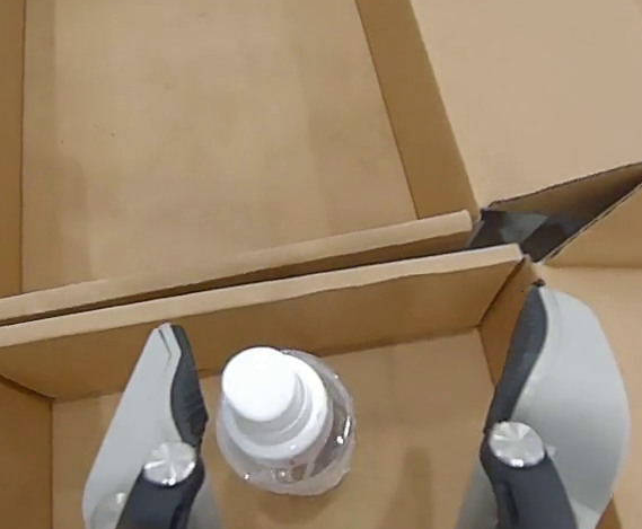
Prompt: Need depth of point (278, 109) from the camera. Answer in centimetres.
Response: It's about 31.4 cm away.

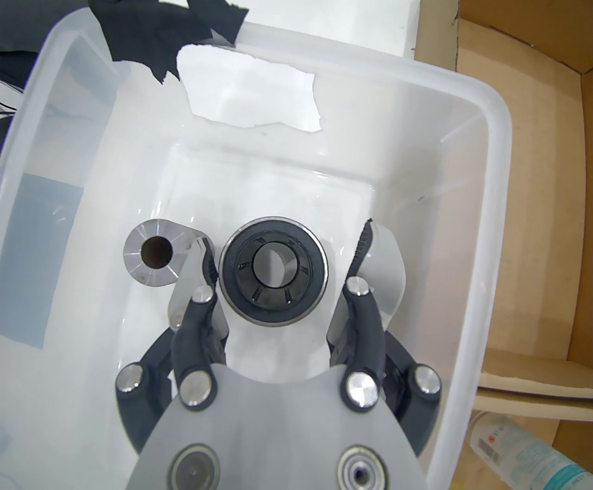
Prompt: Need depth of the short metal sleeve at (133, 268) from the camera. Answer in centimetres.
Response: It's about 12.0 cm away.

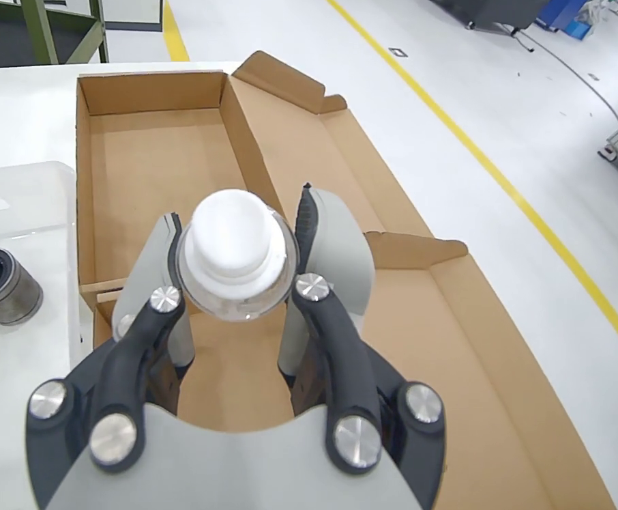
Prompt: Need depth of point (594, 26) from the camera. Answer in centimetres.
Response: It's about 461.5 cm away.

